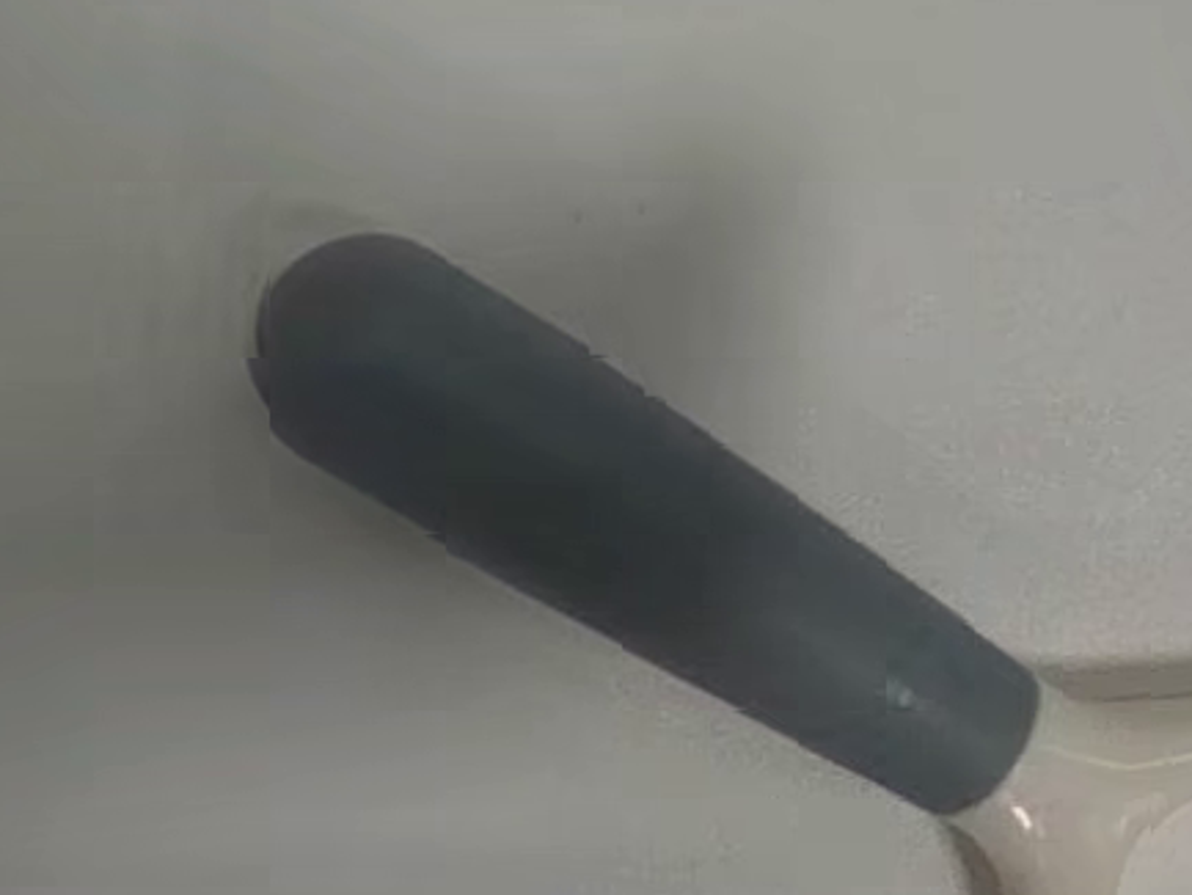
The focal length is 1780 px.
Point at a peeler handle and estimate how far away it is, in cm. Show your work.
Position in the image: (439, 395)
Edges: (268, 290), (1015, 762)
Apparent size = sqrt((1015 - 268)**2 + (762 - 290)**2) = 884 px
True size ~ 8.9 cm
Distance = focal length * true size / apparent size = 1780 * 8.9 / 884 = 17.9 cm
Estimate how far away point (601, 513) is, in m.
0.171
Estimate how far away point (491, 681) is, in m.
0.193
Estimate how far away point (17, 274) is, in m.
0.188
